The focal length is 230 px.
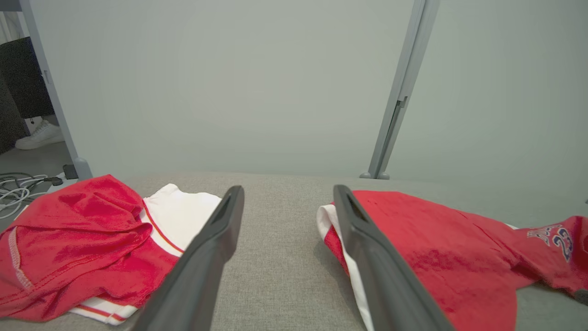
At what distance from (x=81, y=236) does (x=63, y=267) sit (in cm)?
3.5

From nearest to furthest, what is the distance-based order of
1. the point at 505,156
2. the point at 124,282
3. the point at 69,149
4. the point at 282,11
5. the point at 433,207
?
the point at 124,282 < the point at 433,207 < the point at 282,11 < the point at 69,149 < the point at 505,156

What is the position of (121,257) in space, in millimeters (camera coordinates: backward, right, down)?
(-241, -190, 89)

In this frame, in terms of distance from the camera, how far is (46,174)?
104.1 centimetres

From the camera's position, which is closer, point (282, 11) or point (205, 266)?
point (205, 266)

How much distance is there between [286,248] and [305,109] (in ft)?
1.620

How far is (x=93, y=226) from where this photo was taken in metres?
0.232

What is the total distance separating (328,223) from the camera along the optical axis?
24.3 cm

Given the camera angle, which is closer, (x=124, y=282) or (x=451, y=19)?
(x=124, y=282)

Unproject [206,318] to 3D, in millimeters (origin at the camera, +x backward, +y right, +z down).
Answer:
(-62, -25, 40)

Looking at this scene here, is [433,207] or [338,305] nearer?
[338,305]

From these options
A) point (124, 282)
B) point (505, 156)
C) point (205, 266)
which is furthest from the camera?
point (505, 156)

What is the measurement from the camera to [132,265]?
232 millimetres

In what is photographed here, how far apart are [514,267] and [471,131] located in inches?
25.57

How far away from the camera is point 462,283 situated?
0.715ft

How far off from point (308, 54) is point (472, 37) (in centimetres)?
45.9

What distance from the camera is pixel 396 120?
715 millimetres

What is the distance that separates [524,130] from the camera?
73.8 centimetres

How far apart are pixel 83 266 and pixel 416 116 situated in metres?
0.821

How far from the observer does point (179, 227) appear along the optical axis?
291 mm

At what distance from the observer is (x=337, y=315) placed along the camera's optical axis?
8.30 inches

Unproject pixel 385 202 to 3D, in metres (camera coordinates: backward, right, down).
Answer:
(-0.264, 0.106, 0.031)

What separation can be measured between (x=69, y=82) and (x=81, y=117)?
0.333ft
